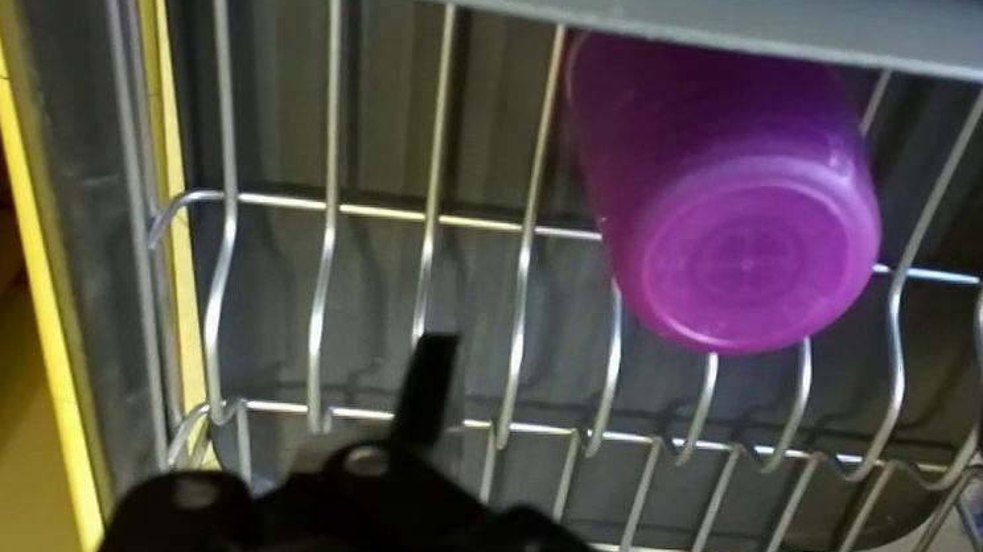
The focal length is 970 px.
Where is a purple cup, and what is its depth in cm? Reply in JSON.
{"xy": [714, 132], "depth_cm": 19.6}
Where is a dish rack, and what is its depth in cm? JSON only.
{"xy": [308, 182], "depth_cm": 29.8}
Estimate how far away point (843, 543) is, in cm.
40.4
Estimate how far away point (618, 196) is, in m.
0.211
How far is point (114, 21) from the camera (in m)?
0.228
